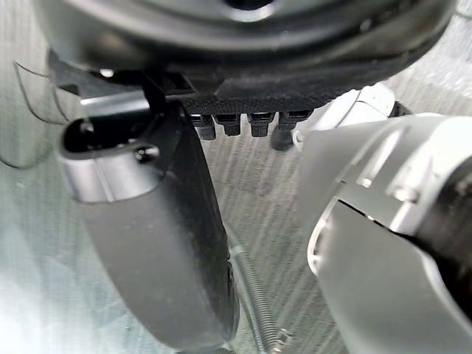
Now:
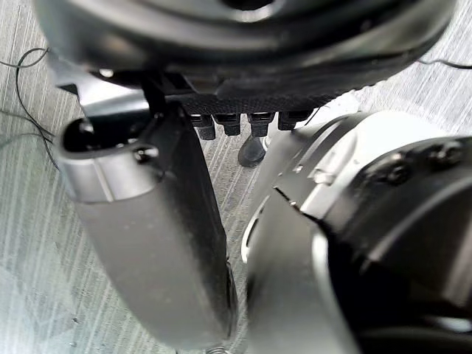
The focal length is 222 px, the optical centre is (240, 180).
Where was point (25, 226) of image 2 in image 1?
[77, 224]
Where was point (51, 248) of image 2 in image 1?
hidden
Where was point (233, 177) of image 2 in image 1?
[266, 164]
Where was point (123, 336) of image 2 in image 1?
hidden
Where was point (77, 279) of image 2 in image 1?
hidden
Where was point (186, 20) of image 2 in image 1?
on the gripper
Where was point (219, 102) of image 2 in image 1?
on the gripper
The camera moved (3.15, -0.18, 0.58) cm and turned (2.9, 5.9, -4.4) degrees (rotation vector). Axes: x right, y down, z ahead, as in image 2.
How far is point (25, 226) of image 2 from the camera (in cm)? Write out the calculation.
Match in image 1: (77, 224)
Lens distortion: small
Without the rotation = (77, 224) rotated by (-2.9, -5.9, 4.4) degrees = (33, 225)
Parallax in x = 33 - 25 = 8 px, too small to triangulate
Depth ≈ 78.8 cm
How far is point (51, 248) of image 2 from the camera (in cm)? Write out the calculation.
Match in image 1: hidden, so can't triangulate
Depth ≈ 78.5 cm
